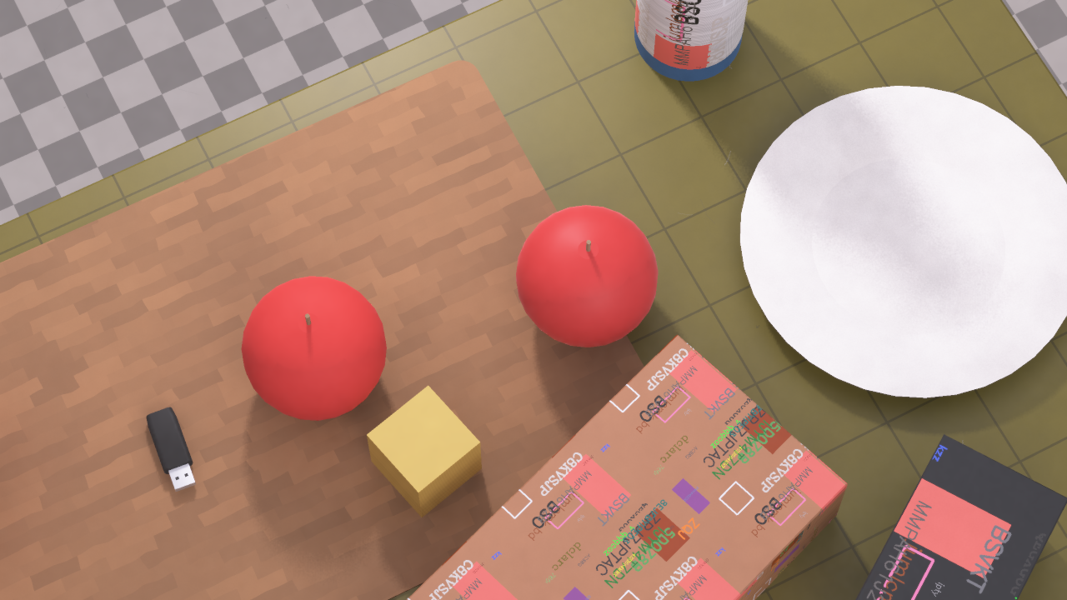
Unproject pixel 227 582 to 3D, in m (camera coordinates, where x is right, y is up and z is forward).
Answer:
(-0.168, -0.154, 1.377)

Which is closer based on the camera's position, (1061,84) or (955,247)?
(955,247)

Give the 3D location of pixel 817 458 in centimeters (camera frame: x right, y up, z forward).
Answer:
(15.2, -8.5, 134.7)

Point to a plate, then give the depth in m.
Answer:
[909,241], 1.454 m

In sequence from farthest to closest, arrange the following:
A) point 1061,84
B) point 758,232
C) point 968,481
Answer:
1. point 1061,84
2. point 758,232
3. point 968,481

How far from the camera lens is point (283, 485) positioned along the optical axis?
1399mm

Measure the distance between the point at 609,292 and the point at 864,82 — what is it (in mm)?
236

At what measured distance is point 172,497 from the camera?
139.6 centimetres

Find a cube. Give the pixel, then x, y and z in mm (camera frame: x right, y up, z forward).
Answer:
[424,451], at (-59, -82, 1361)

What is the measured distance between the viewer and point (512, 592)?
4.325 ft

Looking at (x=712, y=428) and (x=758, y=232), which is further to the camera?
(x=758, y=232)

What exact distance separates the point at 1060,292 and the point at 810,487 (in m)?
0.20

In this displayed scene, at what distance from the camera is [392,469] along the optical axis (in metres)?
1.37

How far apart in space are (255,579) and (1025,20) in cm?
145.0

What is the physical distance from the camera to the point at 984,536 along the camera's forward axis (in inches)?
51.85

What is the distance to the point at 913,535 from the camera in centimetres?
131.7

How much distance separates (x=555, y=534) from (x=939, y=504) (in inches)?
7.98

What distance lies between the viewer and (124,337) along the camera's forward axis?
1434mm

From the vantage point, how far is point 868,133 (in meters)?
1.47
